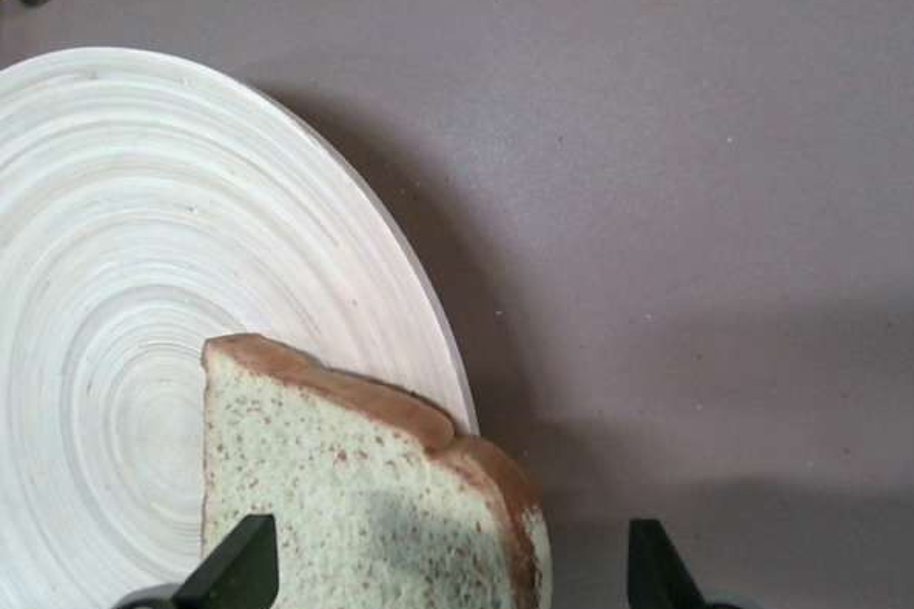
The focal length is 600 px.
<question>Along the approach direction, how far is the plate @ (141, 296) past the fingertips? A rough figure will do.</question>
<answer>0.08 m along the approach axis.</answer>
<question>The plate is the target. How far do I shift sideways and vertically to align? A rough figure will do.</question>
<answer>Translate 0.13 m left and 0.06 m up.</answer>
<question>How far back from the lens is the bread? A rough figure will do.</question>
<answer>About 0.17 m.</answer>
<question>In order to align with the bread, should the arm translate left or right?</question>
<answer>left</answer>
